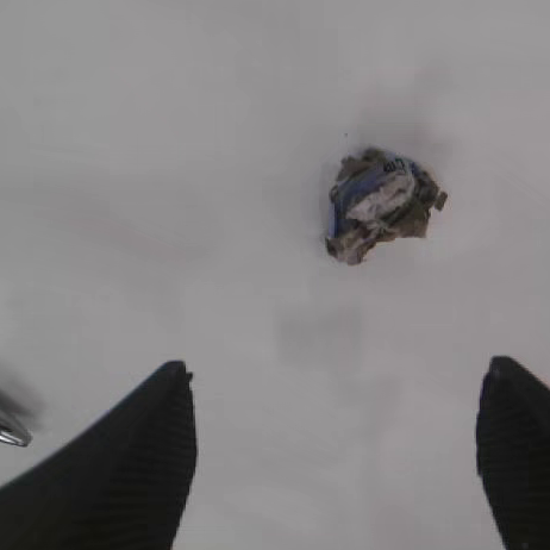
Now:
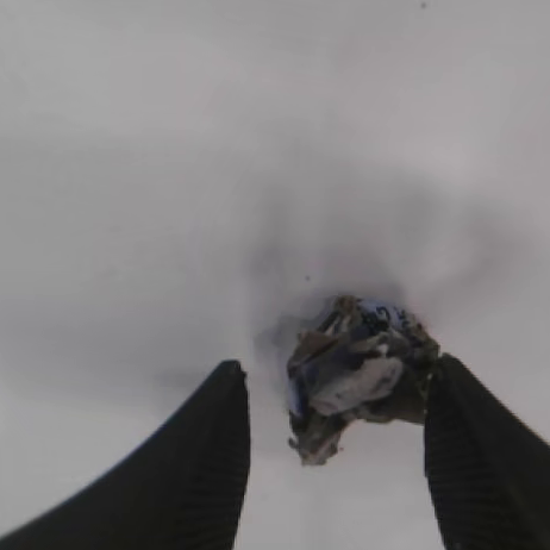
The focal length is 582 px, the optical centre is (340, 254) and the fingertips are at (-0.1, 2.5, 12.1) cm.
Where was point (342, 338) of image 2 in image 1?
[372, 166]
